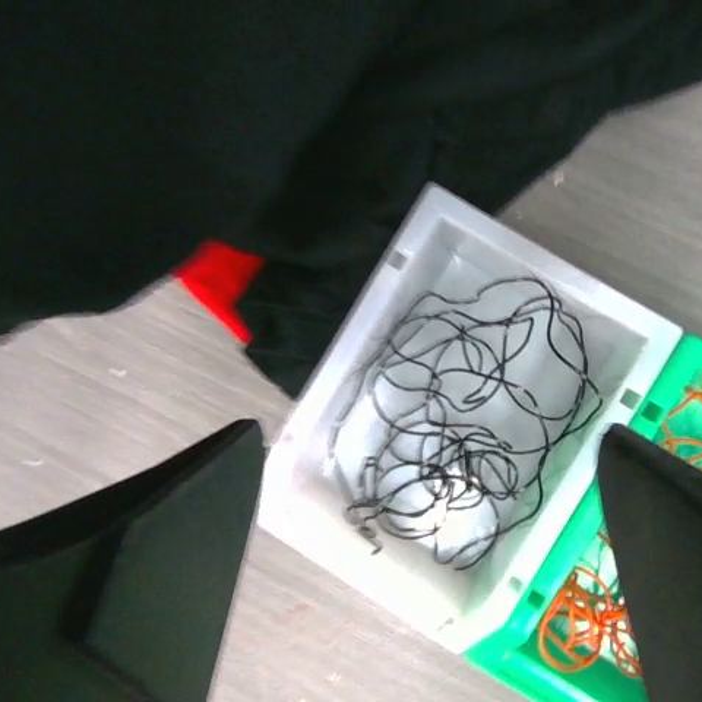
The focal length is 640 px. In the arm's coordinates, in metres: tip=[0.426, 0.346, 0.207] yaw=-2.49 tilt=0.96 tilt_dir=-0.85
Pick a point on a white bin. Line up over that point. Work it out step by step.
White bin: pixel (457, 249)
Spot straight below the gripper: (463, 421)
Offset right in the picture ≈ 0.000 m
Offset up in the picture ≈ 0.079 m
Picture right, in the arm's axes = (cos(yaw), sin(yaw)) = (cos(-2.49), sin(-2.49)) = (-0.795, -0.606)
Picture up, in the arm's axes = (-sin(yaw), cos(yaw)) = (0.606, -0.795)
Move = offset right × picture right + offset up × picture up = 0.000 × (-0.795, -0.606) + 0.079 × (0.606, -0.795) = (0.048, -0.063) m
Target = tip + move = (0.426, 0.346) + (0.048, -0.063) = (0.474, 0.283) m
Length of the move = √(0.048² + (-0.063)²) = 0.079 m
Already lined up (within 0.02 m)? 0.079 ≥ 0.02, so no
